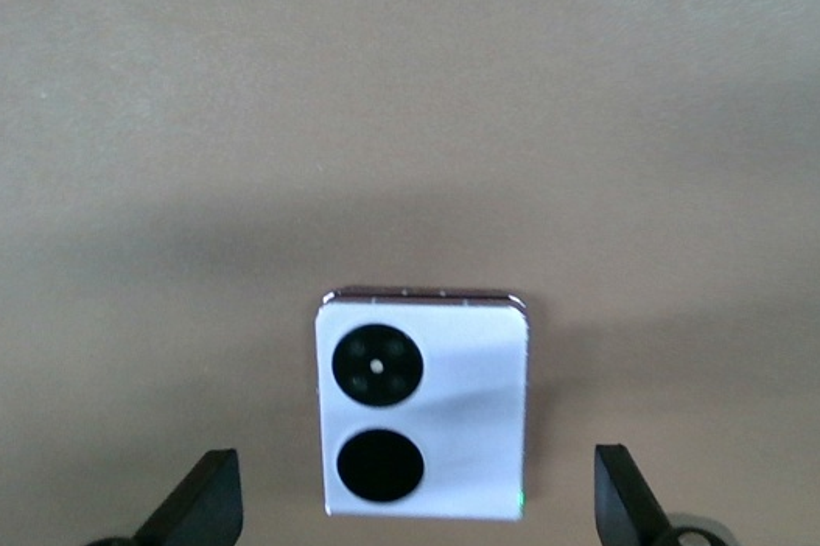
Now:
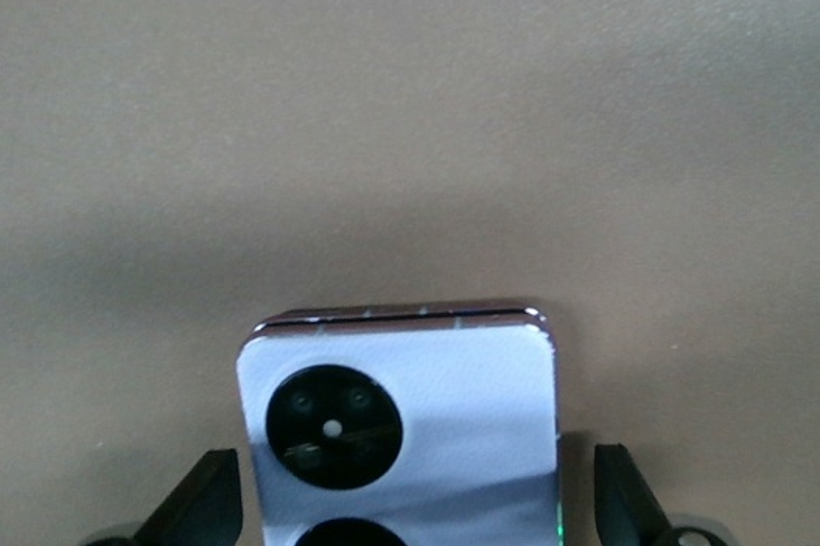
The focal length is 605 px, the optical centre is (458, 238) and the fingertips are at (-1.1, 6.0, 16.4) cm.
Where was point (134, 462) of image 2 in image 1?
[206, 384]
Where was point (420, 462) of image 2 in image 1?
[433, 393]
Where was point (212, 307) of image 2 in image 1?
[274, 273]
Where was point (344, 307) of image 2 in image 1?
[388, 285]
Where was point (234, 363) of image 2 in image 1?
[305, 316]
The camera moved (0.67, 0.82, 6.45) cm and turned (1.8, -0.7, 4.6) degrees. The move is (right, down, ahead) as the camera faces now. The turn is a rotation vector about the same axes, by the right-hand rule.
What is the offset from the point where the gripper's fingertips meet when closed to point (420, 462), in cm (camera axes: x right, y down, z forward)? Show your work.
In image 1: (433, 393)
Lens distortion: small
With the camera's turn undone = (433, 393) rotated by (-1.8, 0.7, -4.6) degrees = (454, 415)
Parallax in y = 415 − 462 = -47 px
Pixels from centre = 415 − 238 = 177 px
Depth = (focal length × move down − pixels from centre × move ahead) ÷ parallax = (605 × 0.82 − 177 × 6.45) ÷ (-47) = (496.1 − 1141.65) ÷ (-47) = -645.55 ÷ (-47) = 13.7 cm
Right of the camera = (x − centre x) × depth ÷ focal length = (420 − 458) × 13.7 ÷ 605 = -0.9 cm
Down from the camera = (y − centre y) × depth ÷ focal length = (462 − 238) × 13.7 ÷ 605 = 5.1 cm
From the fingertips = (right, down, depth) − fingertips = (-0.9, 5.1, 13.7) − (-1.1, 6.0, 16.4) = (0.2, -0.9, -2.7) cm
If I closed now, would that point be between the fingertips? maybe
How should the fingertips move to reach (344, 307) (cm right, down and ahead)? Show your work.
In image 1: (388, 285)
Lens distortion: small
With the camera's turn undone = (388, 285) rotated by (-1.8, 0.7, -4.6) degrees = (400, 309)
Parallax in x = 400 − 344 = 56 px
Pixels from centre = 400 − 458 = -58 px
Depth = (focal length × move right − pixels from centre × move ahead) ÷ parallax = (605 × 0.67 − (-58) × 6.45) ÷ 56 = (405.35 − (-374.1)) ÷ 56 = 779.45 ÷ 56 = 13.9 cm
Right of the camera = (x − centre x) × depth ÷ focal length = (344 − 458) × 13.9 ÷ 605 = -2.6 cm
Down from the camera = (y − centre y) × depth ÷ focal length = (307 − 238) × 13.9 ÷ 605 = 1.6 cm
From the fingertips = (right, down, depth) − fingertips = (-2.6, 1.6, 13.9) − (-1.1, 6.0, 16.4) = (-1.5, -4.4, -2.5) cm
If I closed now, would that point be between the fingertips? no
